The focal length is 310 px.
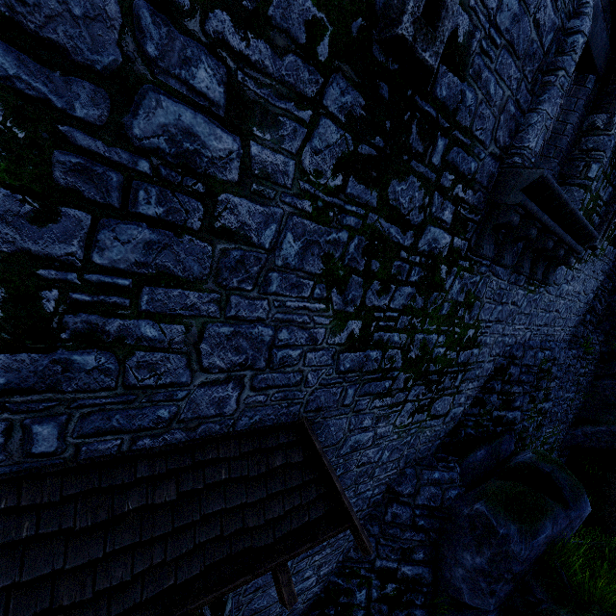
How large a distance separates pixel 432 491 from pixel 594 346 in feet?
34.3

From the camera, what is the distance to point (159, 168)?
2.23 m

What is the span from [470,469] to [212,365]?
7.59 m

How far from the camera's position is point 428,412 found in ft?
21.5

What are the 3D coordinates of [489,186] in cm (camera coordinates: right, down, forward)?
(281, -188, 477)

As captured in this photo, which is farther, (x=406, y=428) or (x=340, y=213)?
(x=406, y=428)

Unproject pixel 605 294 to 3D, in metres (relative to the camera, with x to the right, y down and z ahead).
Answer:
(11.14, -0.52, 11.52)

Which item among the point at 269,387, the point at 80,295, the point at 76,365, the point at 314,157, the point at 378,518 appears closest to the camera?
the point at 80,295

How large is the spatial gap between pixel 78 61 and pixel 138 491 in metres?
3.36

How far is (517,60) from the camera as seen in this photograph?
4.06 meters

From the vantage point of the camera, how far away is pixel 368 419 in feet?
17.1

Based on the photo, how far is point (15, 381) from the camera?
2.20m

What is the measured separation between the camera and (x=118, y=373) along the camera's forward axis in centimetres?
259

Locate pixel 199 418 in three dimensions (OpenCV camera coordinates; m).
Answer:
(-1.14, 1.16, 3.23)

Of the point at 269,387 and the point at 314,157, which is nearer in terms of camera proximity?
the point at 314,157

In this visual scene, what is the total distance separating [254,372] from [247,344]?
0.40 metres

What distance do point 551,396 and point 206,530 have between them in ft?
38.7

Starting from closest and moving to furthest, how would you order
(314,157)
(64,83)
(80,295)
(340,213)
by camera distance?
1. (64,83)
2. (80,295)
3. (314,157)
4. (340,213)

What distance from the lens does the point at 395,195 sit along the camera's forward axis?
145 inches

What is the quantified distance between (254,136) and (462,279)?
14.1 feet

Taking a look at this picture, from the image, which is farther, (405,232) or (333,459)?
(333,459)

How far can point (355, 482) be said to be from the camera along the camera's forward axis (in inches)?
229

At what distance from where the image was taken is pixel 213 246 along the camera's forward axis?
8.73 feet
